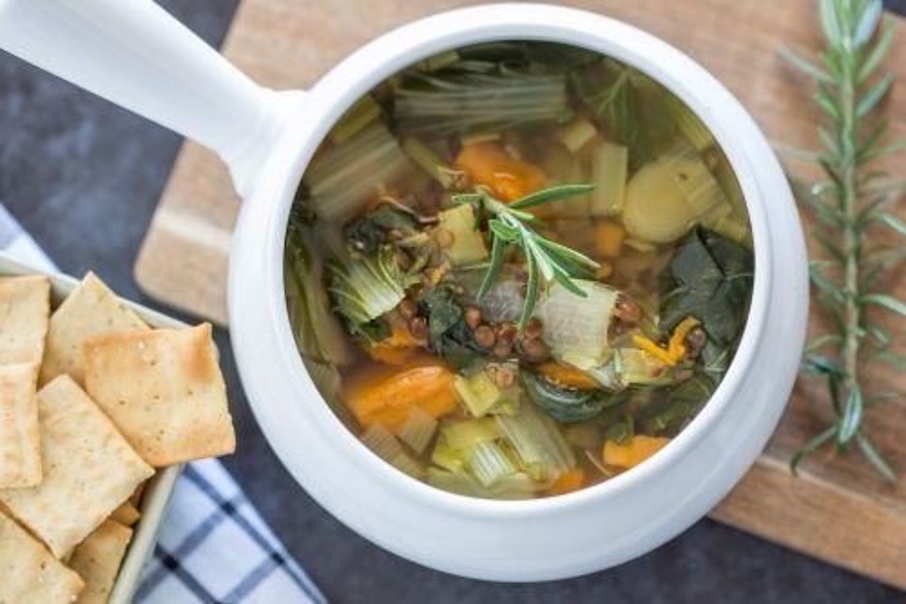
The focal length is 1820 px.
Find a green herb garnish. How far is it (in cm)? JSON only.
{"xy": [530, 242], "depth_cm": 41.0}
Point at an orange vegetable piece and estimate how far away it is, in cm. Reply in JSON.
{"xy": [404, 396], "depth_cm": 43.1}
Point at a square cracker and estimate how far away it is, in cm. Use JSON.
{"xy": [162, 392], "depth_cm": 48.2}
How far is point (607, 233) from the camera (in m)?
0.440
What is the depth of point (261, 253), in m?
0.402
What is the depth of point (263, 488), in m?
0.546
